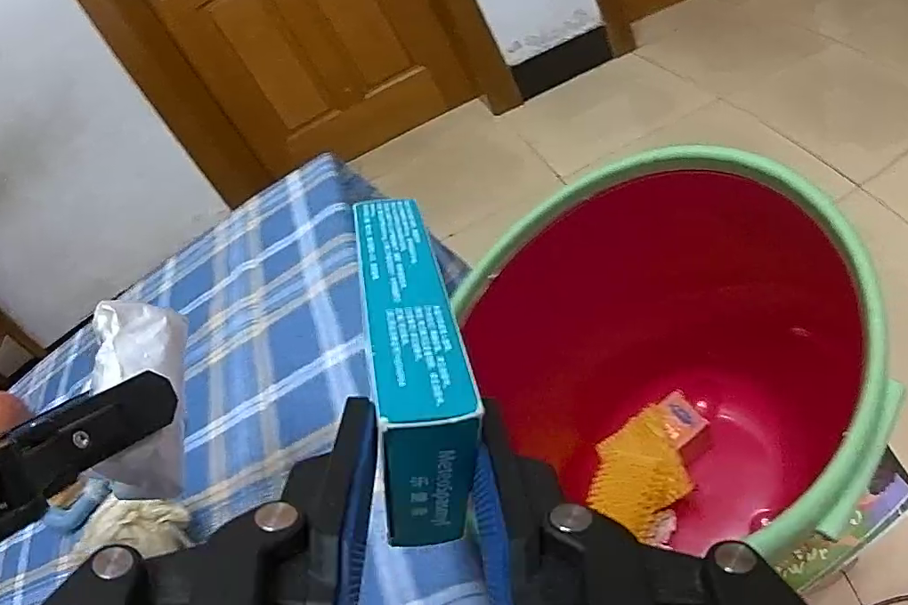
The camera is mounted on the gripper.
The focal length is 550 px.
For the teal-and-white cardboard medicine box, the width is 1.9 cm.
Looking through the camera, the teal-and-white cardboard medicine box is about 10.2 cm away.
